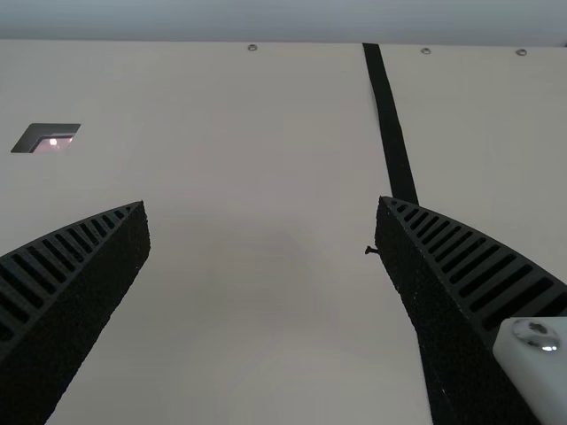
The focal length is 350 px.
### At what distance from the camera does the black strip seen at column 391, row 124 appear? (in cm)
40.7

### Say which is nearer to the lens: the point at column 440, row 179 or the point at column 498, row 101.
point at column 440, row 179

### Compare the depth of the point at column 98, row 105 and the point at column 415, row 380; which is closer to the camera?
point at column 415, row 380

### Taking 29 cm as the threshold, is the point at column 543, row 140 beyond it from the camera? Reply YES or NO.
YES

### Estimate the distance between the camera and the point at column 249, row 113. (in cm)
42.3

